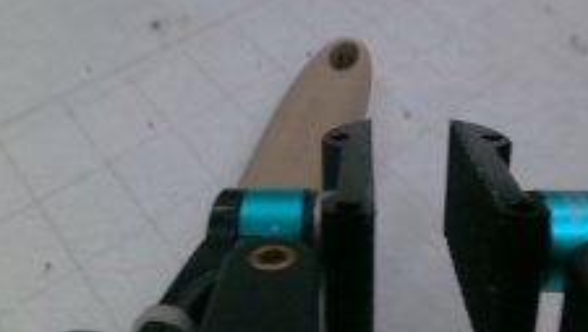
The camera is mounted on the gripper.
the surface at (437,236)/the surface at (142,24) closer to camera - the surface at (437,236)
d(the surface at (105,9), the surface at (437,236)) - 13.5cm
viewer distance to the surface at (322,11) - 20.0cm
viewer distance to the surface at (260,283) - 6.1cm
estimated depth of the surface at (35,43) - 18.9cm
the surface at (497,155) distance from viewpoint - 8.8cm
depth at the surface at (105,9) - 20.0cm
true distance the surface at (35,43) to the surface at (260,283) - 15.9cm
